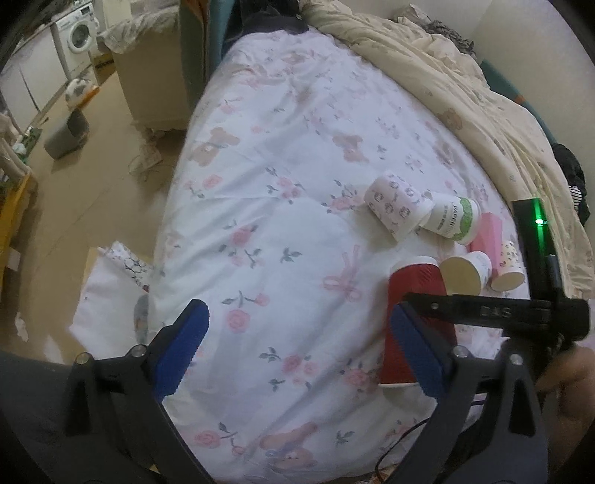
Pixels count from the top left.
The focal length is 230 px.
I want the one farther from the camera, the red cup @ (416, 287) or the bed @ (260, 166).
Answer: bed
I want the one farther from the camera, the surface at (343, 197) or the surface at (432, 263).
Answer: surface at (343, 197)
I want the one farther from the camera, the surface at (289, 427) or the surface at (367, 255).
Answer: surface at (367, 255)
